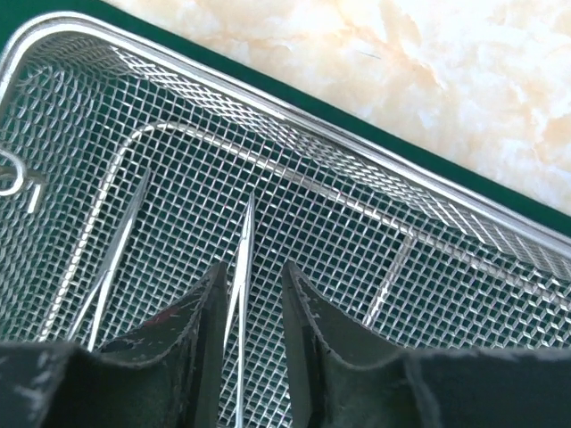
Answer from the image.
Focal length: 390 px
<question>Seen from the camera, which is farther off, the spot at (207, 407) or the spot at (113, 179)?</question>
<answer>The spot at (113, 179), by depth.</answer>
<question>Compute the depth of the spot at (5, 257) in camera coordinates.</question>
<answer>The spot at (5, 257) sits about 0.175m away.</answer>
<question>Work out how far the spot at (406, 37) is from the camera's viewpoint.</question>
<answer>0.198m, roughly.</answer>
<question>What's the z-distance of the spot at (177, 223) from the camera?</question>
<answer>I'd say 0.200m.</answer>
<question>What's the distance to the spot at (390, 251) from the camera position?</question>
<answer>The depth is 0.203m.</answer>
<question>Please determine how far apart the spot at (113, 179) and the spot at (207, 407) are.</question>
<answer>Best guess: 0.133m.</answer>
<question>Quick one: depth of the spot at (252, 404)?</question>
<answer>0.206m, roughly.</answer>
